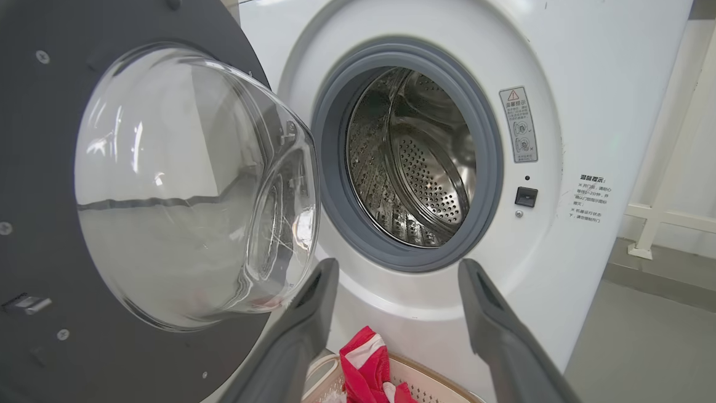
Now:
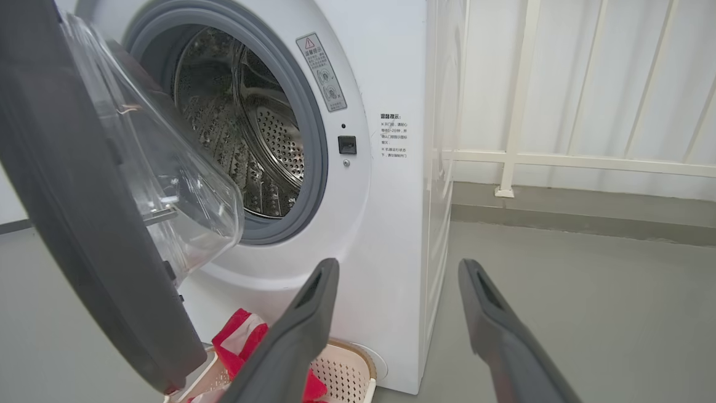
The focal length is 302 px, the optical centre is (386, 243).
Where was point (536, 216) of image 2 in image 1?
[678, 287]
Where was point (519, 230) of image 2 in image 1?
[653, 299]
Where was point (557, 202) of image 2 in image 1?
[707, 275]
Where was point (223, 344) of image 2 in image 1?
[347, 356]
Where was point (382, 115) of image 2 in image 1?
[582, 176]
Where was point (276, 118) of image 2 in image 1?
[418, 146]
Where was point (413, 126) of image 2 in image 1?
[617, 193]
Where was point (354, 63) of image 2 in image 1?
[565, 121]
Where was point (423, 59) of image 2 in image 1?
[651, 127]
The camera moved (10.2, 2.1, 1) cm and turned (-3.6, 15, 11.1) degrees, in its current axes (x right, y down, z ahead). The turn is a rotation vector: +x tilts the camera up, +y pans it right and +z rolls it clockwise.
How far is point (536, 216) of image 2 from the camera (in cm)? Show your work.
In image 1: (678, 287)
Lens distortion: too large to triangulate
Estimated depth ≈ 112.2 cm
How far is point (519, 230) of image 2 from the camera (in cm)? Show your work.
In image 1: (653, 299)
Lens distortion: too large to triangulate
Estimated depth ≈ 113.9 cm
